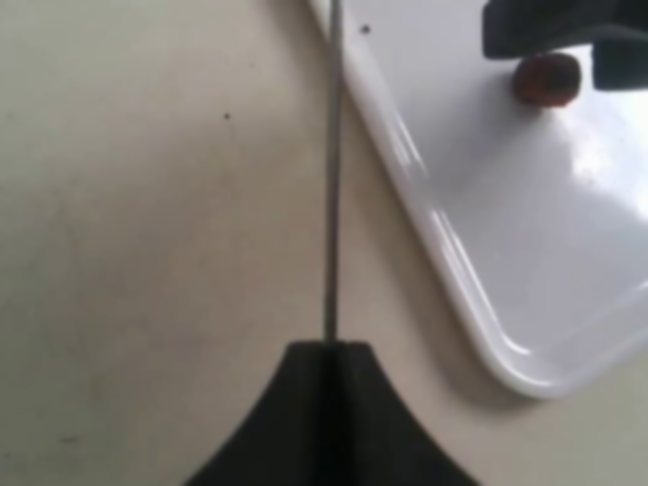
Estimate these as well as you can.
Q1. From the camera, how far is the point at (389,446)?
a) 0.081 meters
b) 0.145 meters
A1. a

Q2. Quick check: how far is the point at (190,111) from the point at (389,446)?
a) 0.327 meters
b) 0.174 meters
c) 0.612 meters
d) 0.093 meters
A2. b

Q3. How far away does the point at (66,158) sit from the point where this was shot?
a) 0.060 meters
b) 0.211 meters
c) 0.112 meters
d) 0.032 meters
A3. b

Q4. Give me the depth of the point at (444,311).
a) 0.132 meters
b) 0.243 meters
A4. b

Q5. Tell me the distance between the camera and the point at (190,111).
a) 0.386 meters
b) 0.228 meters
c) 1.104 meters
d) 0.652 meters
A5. b

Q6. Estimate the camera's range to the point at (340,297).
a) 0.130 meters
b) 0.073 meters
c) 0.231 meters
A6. c

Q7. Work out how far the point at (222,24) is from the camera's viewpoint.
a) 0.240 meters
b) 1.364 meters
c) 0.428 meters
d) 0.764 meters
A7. a

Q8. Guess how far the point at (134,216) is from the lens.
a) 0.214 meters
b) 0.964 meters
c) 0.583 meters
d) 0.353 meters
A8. a

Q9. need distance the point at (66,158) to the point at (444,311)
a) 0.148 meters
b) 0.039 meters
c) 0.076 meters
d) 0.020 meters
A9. a

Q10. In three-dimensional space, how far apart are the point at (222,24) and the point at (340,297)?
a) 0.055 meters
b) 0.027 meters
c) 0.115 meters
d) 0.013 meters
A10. c

